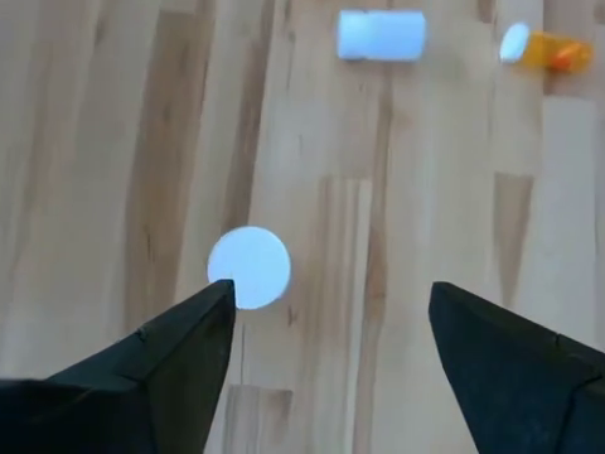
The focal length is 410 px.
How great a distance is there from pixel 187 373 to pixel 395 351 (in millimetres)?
238

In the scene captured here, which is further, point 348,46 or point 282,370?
point 348,46

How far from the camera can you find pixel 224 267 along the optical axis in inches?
8.78

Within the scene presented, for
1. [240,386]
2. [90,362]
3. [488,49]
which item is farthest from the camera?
[488,49]

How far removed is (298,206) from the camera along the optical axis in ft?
0.98

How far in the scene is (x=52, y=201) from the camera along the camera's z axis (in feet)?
0.94

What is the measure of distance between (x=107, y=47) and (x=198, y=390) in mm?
310

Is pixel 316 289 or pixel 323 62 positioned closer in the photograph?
pixel 316 289

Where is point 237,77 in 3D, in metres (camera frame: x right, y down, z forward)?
(-0.049, -0.113, 0.309)

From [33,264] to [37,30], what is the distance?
0.17m

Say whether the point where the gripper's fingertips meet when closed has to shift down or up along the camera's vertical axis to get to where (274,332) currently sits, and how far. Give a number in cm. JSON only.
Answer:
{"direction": "down", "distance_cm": 5.3}

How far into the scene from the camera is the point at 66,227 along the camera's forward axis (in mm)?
283

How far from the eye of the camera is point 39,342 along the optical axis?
0.885 ft

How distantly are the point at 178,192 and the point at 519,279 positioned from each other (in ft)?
0.85

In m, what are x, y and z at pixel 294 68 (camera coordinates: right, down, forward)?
(-0.006, -0.121, 0.314)

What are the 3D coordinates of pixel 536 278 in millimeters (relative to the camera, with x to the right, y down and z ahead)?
(174, 38, 302)

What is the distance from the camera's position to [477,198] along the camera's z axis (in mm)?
308

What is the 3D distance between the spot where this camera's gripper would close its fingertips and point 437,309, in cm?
2.5

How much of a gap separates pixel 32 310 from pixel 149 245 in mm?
88

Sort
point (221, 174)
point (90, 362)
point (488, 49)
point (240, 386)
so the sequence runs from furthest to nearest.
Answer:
1. point (488, 49)
2. point (221, 174)
3. point (240, 386)
4. point (90, 362)

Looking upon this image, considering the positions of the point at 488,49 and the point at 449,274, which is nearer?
the point at 449,274

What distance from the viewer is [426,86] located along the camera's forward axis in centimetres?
31.9

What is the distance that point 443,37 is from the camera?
1.073 feet

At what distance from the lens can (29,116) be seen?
0.29 m

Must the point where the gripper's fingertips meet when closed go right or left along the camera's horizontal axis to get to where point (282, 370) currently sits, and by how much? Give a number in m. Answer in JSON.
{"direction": "left", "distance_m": 0.024}

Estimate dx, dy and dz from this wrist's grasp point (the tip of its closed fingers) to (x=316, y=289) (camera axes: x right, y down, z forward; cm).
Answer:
(0.0, 2.4, 18.0)

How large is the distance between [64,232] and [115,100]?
10.3cm
